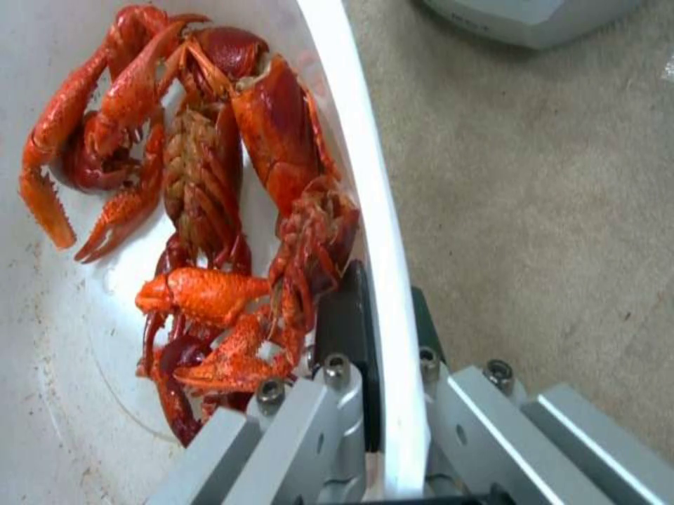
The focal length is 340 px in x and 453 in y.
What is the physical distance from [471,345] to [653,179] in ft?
1.211

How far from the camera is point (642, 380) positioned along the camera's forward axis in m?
0.582

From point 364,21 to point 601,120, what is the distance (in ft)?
1.582

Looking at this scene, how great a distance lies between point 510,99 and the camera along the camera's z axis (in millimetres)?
651

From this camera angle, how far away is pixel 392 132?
0.746 meters

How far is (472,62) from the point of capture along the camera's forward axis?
0.673m

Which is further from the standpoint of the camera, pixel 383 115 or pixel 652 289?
pixel 383 115

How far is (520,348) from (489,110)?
1.153ft

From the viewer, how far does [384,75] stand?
74.5 cm

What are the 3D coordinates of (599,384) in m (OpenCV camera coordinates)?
(0.467, 0.168, 0.606)

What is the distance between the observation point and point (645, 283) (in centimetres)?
57.7

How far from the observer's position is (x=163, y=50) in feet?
0.527

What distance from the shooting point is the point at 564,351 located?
24.74 inches

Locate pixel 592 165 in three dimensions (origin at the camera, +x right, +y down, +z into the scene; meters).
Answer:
(0.453, -0.123, 0.603)

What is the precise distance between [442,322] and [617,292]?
0.987 feet

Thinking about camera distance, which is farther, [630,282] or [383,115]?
[383,115]
